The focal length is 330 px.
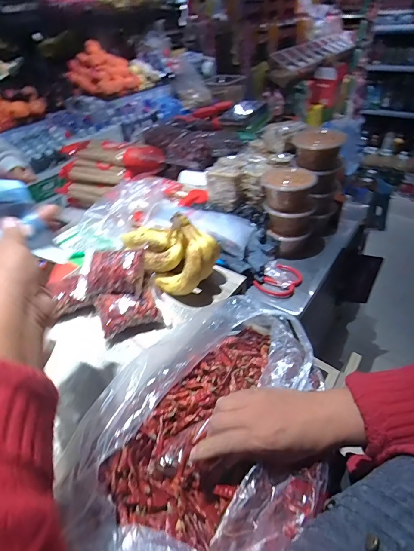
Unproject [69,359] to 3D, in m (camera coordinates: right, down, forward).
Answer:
(-0.212, 0.130, 0.514)

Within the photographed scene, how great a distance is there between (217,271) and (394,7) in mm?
2038

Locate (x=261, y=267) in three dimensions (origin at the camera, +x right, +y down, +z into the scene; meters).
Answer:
(0.111, -0.016, 0.674)

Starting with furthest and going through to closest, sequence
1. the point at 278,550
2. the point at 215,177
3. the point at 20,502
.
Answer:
the point at 215,177 > the point at 278,550 > the point at 20,502

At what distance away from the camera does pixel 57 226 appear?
942mm

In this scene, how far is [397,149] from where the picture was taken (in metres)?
2.289

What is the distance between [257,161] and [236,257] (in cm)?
26.7

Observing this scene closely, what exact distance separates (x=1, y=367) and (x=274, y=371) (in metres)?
0.333

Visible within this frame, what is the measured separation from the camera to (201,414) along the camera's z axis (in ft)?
1.489

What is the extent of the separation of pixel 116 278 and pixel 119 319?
6.4cm

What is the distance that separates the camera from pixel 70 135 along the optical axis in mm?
1774

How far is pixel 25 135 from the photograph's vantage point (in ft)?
5.849

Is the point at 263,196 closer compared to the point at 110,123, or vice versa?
the point at 263,196

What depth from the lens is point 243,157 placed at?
0.785m

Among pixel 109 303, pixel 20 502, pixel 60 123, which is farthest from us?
pixel 60 123

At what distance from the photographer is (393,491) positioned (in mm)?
253

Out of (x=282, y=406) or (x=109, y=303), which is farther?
(x=109, y=303)

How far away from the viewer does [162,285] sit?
60.9 centimetres

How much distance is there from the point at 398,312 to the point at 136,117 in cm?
198.2

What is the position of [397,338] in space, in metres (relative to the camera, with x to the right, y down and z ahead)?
(0.907, 0.297, 1.576)

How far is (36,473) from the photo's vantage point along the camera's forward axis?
212mm

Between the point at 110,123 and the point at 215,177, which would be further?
the point at 110,123

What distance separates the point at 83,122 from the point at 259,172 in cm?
156.1
